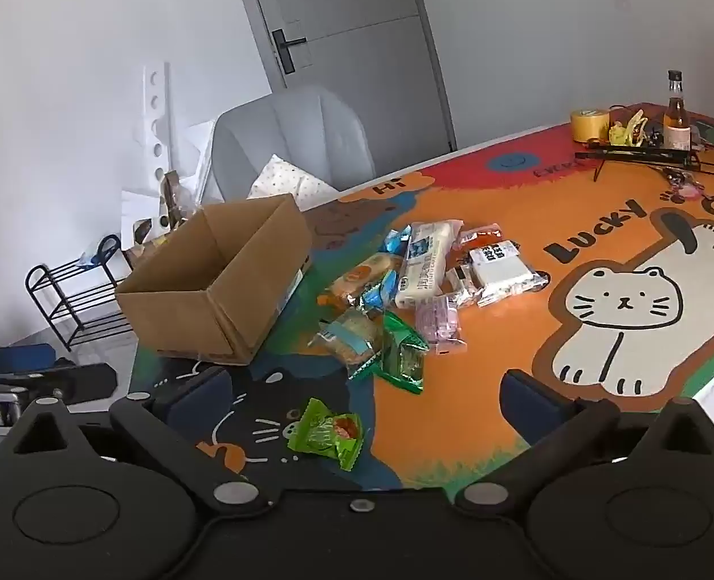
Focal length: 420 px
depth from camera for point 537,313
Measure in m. About 0.375 m
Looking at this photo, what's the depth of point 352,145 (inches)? About 48.0 in
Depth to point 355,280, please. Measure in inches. About 18.2 in
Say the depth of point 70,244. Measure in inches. About 77.9 in
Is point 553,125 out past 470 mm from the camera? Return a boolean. True
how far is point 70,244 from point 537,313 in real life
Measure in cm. About 240.4 cm
